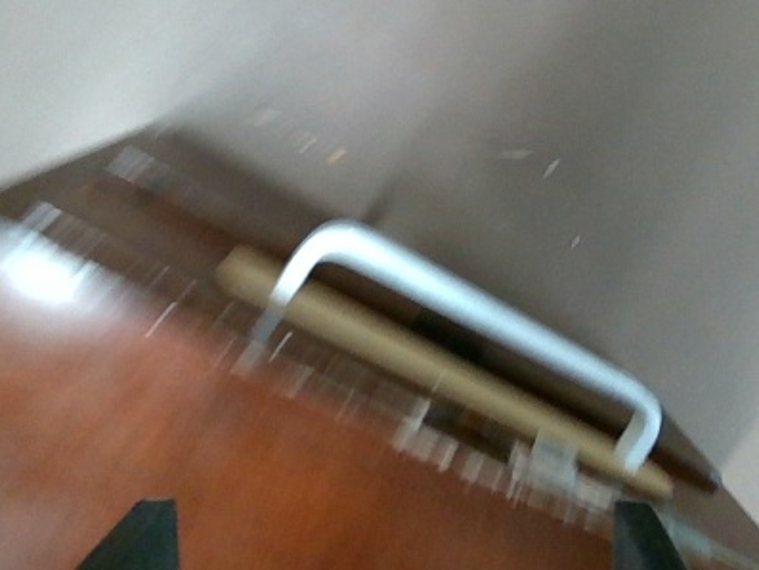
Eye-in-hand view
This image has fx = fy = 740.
fingertip-to-white U-shaped handle distance: 12.9 centimeters.
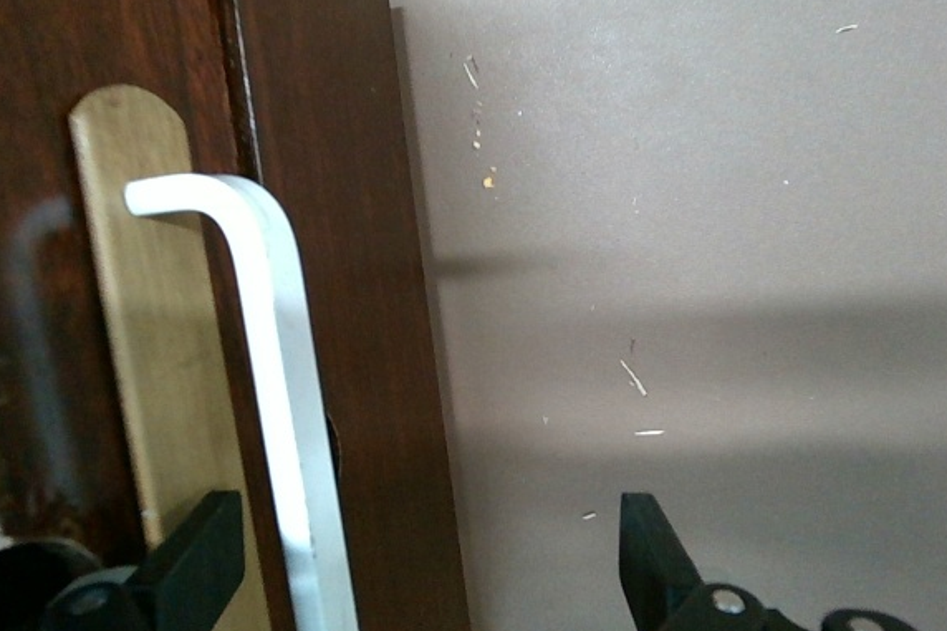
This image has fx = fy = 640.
fingertip-to-white U-shaped handle distance: 8.6 centimeters.
